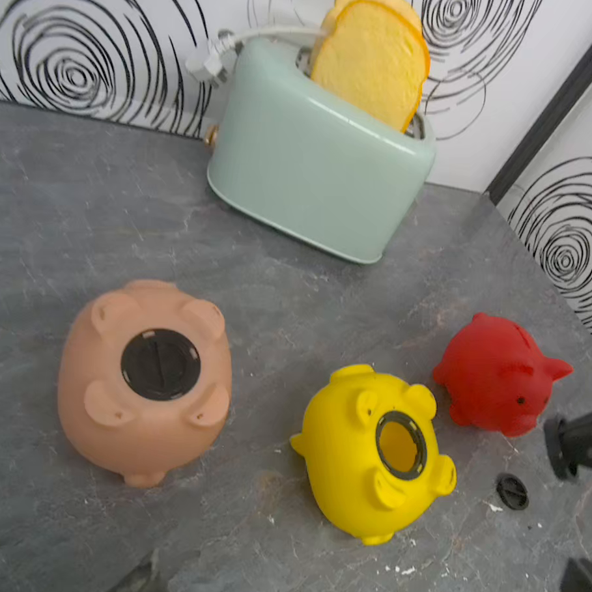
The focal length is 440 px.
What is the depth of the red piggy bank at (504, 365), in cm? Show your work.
Real span ≈ 11.3 cm
Edge pixels: (463, 426), (528, 332)
Apparent span = √((528 − 463)² + (426 − 332)²) = 114 px
Depth = focal length × real span ÷ apparent span = 440 × 11.3 ÷ 114 = 43.6 cm
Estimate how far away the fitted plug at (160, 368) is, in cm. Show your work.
Real span ≈ 4.3 cm
Edge pixels: (160, 329), (160, 401)
Apparent span = 401 − 329 = 72 px
Depth = focal length × real span ÷ apparent span = 440 × 4.3 ÷ 72 = 26.3 cm
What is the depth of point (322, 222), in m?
0.502
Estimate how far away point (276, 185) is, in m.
0.472
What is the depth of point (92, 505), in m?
0.286
